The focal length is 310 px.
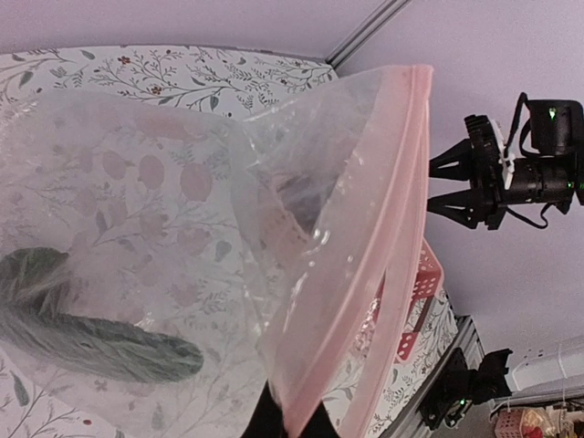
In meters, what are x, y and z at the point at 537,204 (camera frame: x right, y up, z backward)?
(0.507, 0.021, -0.495)

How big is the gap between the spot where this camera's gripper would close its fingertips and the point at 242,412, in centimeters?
27.1

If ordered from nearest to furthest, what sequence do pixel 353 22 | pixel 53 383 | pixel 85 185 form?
pixel 53 383, pixel 85 185, pixel 353 22

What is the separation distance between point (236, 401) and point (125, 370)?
0.126 metres

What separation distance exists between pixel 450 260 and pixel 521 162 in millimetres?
448

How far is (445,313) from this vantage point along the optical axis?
0.597m

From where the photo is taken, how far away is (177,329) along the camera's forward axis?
11.74 inches

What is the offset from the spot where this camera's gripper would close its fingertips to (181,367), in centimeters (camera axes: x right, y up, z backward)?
(-11.3, -10.7, -19.2)

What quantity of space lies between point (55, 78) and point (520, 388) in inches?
32.92

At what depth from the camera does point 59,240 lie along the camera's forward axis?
10.09 inches

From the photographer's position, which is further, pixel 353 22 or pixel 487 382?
pixel 353 22

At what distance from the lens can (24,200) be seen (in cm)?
24.4

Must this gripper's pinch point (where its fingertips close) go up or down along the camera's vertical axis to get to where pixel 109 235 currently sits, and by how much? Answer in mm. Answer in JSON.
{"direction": "up", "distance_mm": 30}

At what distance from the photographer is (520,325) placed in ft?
1.845

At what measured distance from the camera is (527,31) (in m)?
0.409

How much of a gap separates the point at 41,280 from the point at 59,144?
15.7 cm

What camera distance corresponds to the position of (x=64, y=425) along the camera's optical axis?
19.1 centimetres

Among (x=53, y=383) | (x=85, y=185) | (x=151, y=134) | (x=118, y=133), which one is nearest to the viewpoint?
(x=53, y=383)

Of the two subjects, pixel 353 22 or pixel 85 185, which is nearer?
pixel 85 185

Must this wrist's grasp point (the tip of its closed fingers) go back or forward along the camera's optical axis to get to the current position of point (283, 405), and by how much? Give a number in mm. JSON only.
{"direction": "back", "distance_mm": 27}

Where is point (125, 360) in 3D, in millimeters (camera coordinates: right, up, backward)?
(-161, -144, -255)

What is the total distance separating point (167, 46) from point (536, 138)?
53.3cm

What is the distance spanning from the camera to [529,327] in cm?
54.4

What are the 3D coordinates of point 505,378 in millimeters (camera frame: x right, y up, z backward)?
(364, -274, -385)

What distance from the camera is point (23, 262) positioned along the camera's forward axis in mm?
222

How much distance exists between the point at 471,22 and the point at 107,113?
68.5 cm

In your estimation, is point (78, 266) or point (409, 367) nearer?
point (78, 266)
